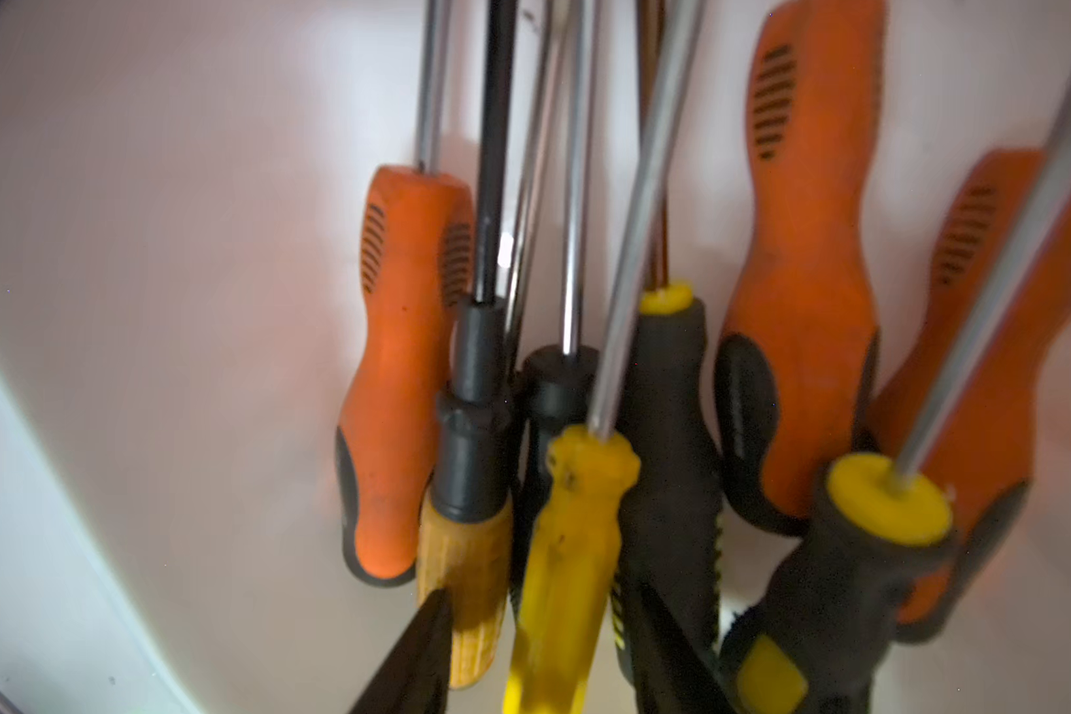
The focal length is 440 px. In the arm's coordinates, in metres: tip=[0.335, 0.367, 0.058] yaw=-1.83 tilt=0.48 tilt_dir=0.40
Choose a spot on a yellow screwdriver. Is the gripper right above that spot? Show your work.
Yellow screwdriver: pixel (578, 514)
Spot straight below the gripper: (554, 612)
Offset right in the picture ≈ 0.008 m
Offset up in the picture ≈ 0.026 m
Picture right, in the arm's axes = (cos(yaw), sin(yaw)) = (cos(-1.83), sin(-1.83)) = (-0.256, -0.967)
Picture up, in the arm's axes = (-sin(yaw), cos(yaw)) = (0.967, -0.256)
Move = offset right × picture right + offset up × picture up = 0.008 × (-0.256, -0.967) + 0.026 × (0.967, -0.256) = (0.023, -0.014) m
Target = tip + move = (0.335, 0.367) + (0.023, -0.014) = (0.358, 0.353) m
Distance to move = √(0.023² + (-0.014)²) = 0.027 m
Lined up (within 0.02 m)? 0.027 ≥ 0.02, so no
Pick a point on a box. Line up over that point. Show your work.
Box: pixel (142, 276)
Spot straight below the gripper: (554, 612)
Offset right in the picture ≈ -0.059 m
Offset up in the picture ≈ 0.064 m
Picture right, in the arm's axes = (cos(yaw), sin(yaw)) = (cos(-1.83), sin(-1.83)) = (-0.256, -0.967)
Picture up, in the arm's axes = (-sin(yaw), cos(yaw)) = (0.967, -0.256)
Move = offset right × picture right + offset up × picture up = -0.059 × (-0.256, -0.967) + 0.064 × (0.967, -0.256) = (0.077, 0.041) m
Target = tip + move = (0.335, 0.367) + (0.077, 0.041) = (0.412, 0.408) m
Distance to move = √(0.077² + 0.041²) = 0.087 m
Lined up before the move (within 0.02 m)? 0.087 ≥ 0.02, so no
